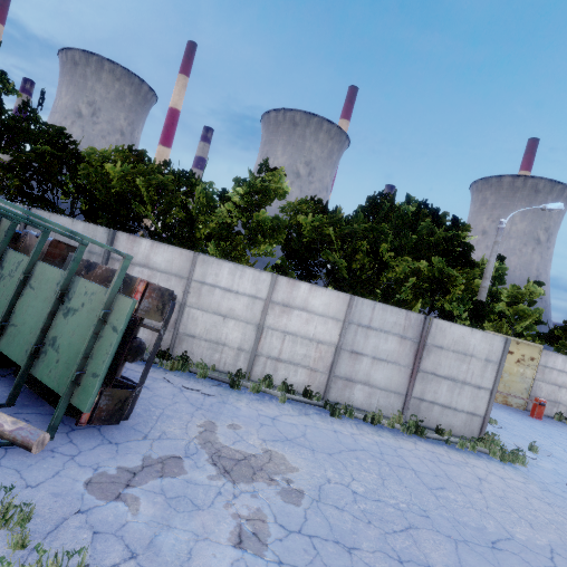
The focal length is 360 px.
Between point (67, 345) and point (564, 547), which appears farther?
point (564, 547)

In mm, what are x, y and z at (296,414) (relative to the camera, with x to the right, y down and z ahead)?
(369, 3775, 10226)

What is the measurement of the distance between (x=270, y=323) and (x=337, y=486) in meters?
6.00

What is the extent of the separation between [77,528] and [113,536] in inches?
17.0

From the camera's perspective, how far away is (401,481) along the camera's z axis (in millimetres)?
7918

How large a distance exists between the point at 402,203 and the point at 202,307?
17.2 metres

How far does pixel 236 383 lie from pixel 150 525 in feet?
20.3

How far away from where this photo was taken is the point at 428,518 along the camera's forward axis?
6.74 metres

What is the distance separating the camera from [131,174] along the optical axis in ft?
43.4

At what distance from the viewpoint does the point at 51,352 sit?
262 inches

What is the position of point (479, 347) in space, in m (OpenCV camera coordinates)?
(6.70, 2.21, 12.22)

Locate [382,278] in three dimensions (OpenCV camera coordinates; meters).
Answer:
(4.35, -0.20, 15.73)

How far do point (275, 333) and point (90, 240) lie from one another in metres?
7.44

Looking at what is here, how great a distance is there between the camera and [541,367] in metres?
20.9

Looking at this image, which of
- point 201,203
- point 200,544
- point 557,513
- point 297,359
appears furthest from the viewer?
point 201,203

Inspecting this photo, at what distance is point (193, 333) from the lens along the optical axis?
12.2m

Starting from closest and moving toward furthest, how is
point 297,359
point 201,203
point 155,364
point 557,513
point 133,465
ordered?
1. point 133,465
2. point 557,513
3. point 155,364
4. point 297,359
5. point 201,203

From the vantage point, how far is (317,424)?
9.91 metres

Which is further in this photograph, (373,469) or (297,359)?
(297,359)

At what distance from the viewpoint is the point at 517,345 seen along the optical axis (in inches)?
821

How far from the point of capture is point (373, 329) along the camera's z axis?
12401 millimetres

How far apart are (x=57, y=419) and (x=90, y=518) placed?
2.04 metres

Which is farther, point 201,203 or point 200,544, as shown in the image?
point 201,203
